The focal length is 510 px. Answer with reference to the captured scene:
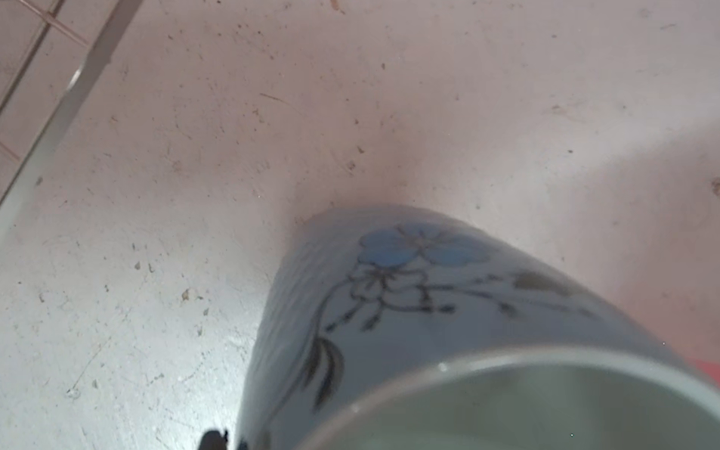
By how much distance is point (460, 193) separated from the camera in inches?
7.75

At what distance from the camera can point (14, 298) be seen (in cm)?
16.8

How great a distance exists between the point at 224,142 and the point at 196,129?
0.036ft

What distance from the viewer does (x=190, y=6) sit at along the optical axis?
166 mm

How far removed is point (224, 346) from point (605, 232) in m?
0.144

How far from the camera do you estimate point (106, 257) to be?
17.3 cm

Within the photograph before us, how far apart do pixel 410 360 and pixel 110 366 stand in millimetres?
150

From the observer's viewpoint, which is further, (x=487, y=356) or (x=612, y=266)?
(x=612, y=266)

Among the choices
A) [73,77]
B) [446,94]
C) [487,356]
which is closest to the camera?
[487,356]

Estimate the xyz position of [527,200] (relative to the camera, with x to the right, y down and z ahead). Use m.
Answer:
(0.057, -0.010, 0.202)

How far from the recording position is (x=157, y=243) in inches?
6.94

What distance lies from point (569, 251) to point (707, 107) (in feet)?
0.220

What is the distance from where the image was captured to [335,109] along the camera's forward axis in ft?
0.600

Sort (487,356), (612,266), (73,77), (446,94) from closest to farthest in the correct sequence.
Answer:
(487,356), (73,77), (446,94), (612,266)

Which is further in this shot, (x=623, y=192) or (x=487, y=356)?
(x=623, y=192)

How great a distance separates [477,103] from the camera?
7.61 inches

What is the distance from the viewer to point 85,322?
0.573 feet

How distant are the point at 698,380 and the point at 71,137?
0.175 metres

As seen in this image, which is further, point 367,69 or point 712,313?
point 712,313

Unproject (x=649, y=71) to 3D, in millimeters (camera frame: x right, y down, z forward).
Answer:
(98, -52, 204)

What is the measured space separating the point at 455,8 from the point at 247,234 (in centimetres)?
10.5

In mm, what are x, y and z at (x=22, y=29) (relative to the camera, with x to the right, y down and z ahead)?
(-120, -65, 155)

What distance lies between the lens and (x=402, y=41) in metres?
0.184
